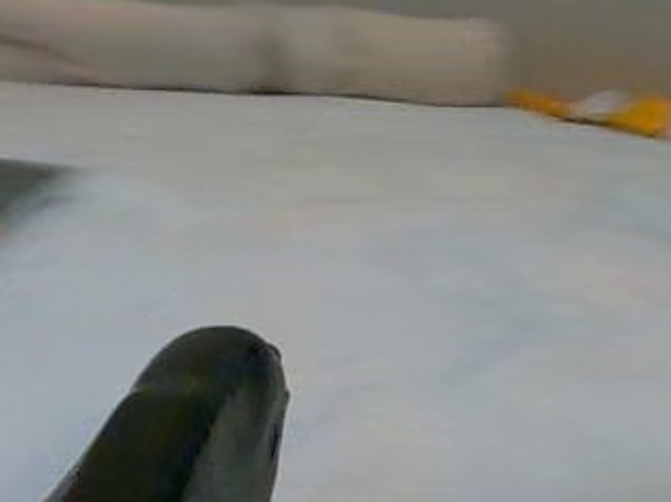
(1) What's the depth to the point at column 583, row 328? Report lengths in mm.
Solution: 323 mm
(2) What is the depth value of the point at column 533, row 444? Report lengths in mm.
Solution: 242 mm
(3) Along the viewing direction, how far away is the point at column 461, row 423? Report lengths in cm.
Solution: 24.8 cm
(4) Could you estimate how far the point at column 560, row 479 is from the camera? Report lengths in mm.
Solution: 230 mm
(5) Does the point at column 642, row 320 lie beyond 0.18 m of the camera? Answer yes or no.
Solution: yes
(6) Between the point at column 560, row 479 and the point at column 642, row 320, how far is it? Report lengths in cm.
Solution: 12.7 cm
